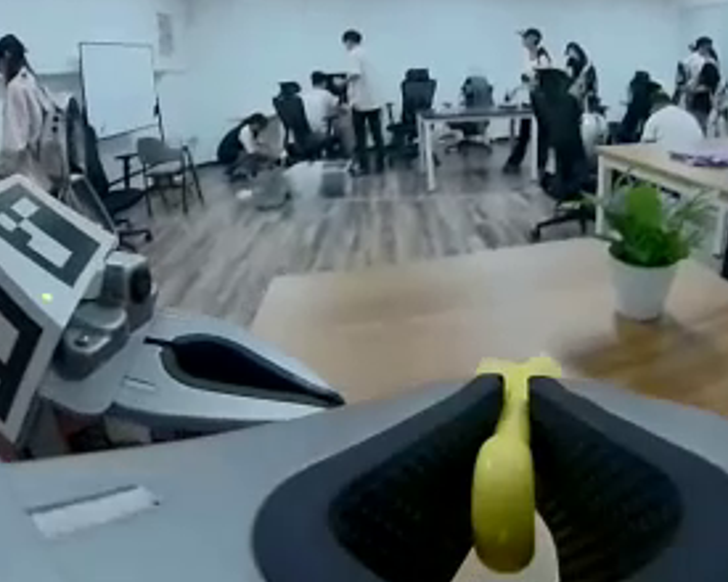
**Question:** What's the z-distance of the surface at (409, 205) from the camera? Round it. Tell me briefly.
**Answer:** Close to 3.7 metres.

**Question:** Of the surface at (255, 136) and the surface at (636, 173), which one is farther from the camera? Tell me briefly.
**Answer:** Looks like the surface at (255, 136).

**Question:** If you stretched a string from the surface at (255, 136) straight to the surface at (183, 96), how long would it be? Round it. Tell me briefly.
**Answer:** I get 1.7 metres.

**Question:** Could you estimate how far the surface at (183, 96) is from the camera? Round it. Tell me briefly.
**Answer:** Somewhere near 5.5 metres.

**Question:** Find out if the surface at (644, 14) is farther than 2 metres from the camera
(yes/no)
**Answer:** yes

